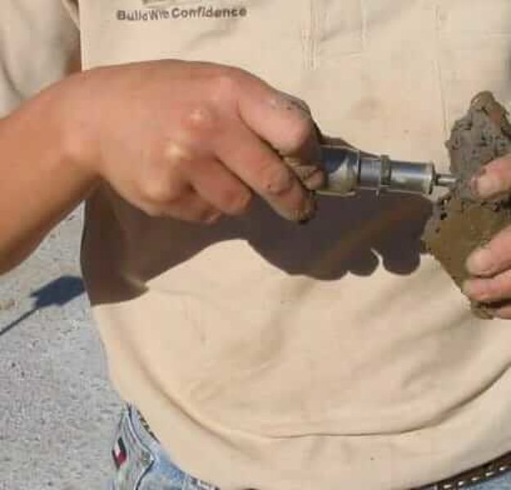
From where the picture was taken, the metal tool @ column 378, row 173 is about 105 cm away.
